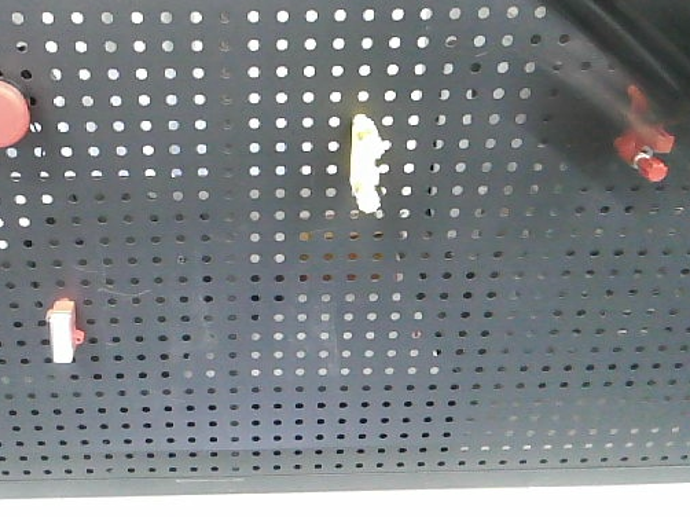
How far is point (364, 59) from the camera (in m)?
0.382
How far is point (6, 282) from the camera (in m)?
0.440
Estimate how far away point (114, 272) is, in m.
0.438
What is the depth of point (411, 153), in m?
0.408
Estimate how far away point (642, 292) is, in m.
0.458
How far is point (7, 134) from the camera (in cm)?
36.8
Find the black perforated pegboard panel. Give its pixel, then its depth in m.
(139, 172), 0.408 m
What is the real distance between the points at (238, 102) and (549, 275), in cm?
24.1
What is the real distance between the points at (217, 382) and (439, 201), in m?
0.202
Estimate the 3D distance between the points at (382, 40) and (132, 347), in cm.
26.3
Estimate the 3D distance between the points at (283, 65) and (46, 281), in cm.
20.9
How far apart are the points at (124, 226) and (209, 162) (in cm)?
6.9
